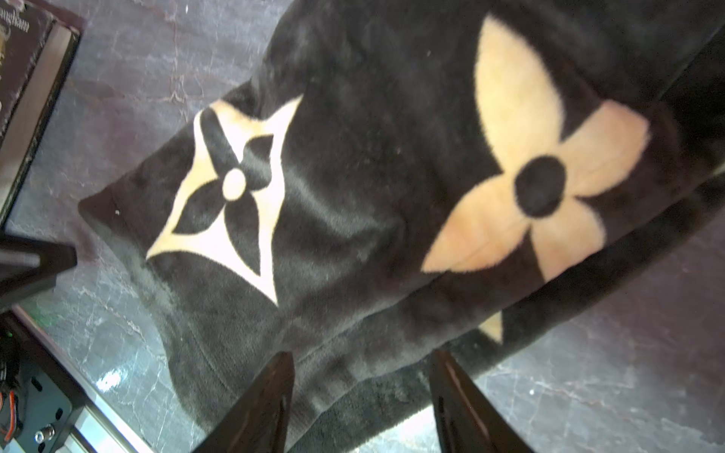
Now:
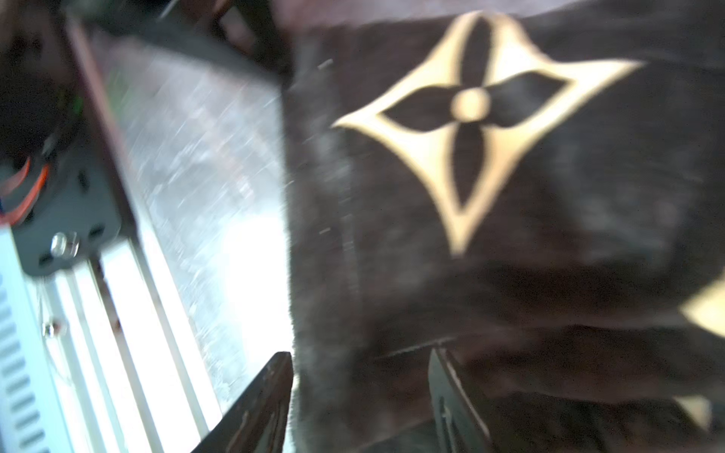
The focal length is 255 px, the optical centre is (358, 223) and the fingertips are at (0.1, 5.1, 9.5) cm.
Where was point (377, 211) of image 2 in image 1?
[202, 307]
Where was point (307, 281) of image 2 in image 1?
[183, 383]
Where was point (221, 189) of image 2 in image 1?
[120, 338]
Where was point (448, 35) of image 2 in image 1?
[196, 140]
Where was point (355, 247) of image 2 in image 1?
[200, 342]
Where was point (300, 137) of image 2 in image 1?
[136, 279]
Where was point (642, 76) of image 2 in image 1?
[306, 105]
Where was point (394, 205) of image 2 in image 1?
[211, 296]
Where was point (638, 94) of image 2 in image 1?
[314, 119]
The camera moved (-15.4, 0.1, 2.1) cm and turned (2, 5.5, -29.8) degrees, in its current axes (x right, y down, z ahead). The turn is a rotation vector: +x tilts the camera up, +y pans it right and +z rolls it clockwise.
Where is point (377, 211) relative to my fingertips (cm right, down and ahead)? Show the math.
Same point in image 1: (202, 307)
Lens distortion: small
Without the rotation = (202, 307) rotated by (-2, -5.5, 29.8) degrees = (140, 220)
Shift in x = 140 - 377 = -237 px
Pixels from centre = 140 - 358 = -218 px
Depth = (focal length * move right - pixels from centre * move ahead) / shift = (255 * (-15.4) - (-218) * 2.1) / (-237) = (-3927 - (-457.8)) / (-237) = -3469.2 / (-237) = 14.6 cm
Right of the camera = (x - centre x) * depth / focal length = (377 - 358) * 14.6 / 255 = 1.1 cm
Down from the camera = (y - centre y) * depth / focal length = (211 - 223) * 14.6 / 255 = -0.7 cm
From the fingertips = (right, down, depth) - fingertips = (1.1, -0.7, 14.6) - (0.1, 5.1, 9.5) = (1.0, -5.8, 5.1) cm
Is that point where the fingertips would close? no
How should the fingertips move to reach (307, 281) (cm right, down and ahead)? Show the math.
Same point in image 1: (183, 383)
Lens distortion: small
Without the rotation = (183, 383) rotated by (-2, -5.5, 29.8) degrees = (74, 283)
Shift in x = 74 - 307 = -233 px
Pixels from centre = 74 - 358 = -284 px
Depth = (focal length * move right - pixels from centre * move ahead) / shift = (255 * (-15.4) - (-284) * 2.1) / (-233) = (-3927 - (-596.4)) / (-233) = -3330.6 / (-233) = 14.3 cm
Right of the camera ~ -2.8 cm
Down from the camera ~ 3.0 cm
From the fingertips = (right, down, depth) - fingertips = (-2.8, 3.0, 14.3) - (0.1, 5.1, 9.5) = (-2.9, -2.1, 4.8) cm
Is that point where the fingertips would close? no
